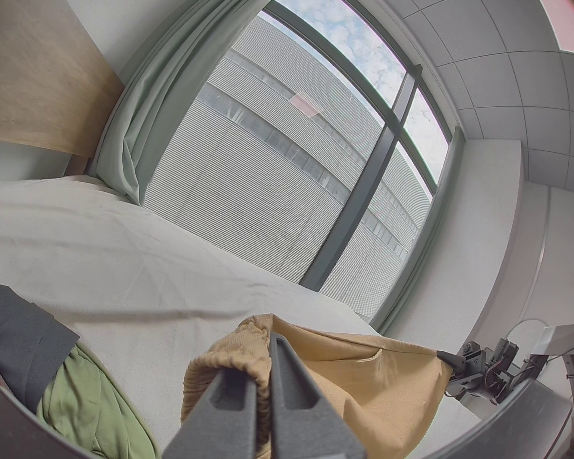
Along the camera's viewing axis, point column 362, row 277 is 1.66 m out.
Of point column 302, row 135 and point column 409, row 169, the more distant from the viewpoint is point column 409, row 169.
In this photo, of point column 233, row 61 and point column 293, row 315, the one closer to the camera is point column 293, row 315.
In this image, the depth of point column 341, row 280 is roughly 1.54 m.
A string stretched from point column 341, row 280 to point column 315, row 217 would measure 0.57 m.
